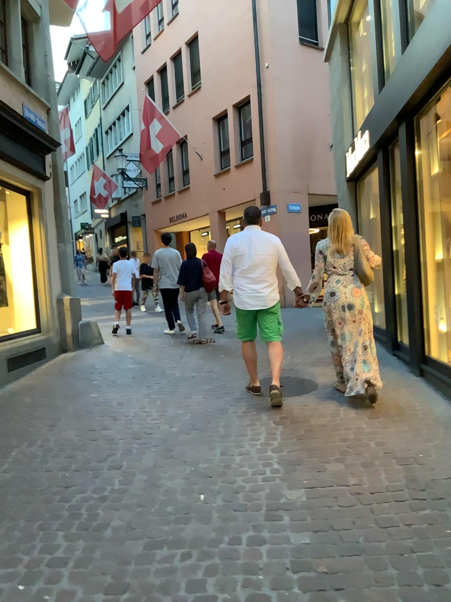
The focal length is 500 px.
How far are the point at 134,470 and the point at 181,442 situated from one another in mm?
523

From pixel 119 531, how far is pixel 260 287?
96.2 inches

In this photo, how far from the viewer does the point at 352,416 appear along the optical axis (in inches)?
156

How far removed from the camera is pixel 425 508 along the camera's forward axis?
2533 mm

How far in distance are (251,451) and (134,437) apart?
963mm

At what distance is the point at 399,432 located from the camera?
11.6ft

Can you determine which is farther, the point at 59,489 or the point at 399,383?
the point at 399,383

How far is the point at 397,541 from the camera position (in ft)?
7.48

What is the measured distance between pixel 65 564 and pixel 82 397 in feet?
8.98

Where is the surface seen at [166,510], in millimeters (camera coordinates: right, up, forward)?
(-313, -1168, 2709)

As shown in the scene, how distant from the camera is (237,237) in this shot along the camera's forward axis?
15.0 ft

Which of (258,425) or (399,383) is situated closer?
(258,425)

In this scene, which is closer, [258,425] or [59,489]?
[59,489]

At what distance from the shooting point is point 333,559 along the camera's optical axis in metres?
2.19

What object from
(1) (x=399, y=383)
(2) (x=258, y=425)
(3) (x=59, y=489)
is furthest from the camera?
(1) (x=399, y=383)

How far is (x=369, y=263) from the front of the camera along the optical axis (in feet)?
14.1

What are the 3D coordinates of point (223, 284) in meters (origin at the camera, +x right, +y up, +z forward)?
(-0.01, 0.09, 4.62)

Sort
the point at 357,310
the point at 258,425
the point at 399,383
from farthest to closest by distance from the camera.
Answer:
the point at 399,383 > the point at 357,310 > the point at 258,425

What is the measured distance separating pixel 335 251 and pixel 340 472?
203 centimetres

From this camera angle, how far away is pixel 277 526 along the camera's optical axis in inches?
97.6

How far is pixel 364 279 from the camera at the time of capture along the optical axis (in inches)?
170

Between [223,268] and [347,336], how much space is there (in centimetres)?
127

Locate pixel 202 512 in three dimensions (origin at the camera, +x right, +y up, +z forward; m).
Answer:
(-0.12, -1.16, 2.66)
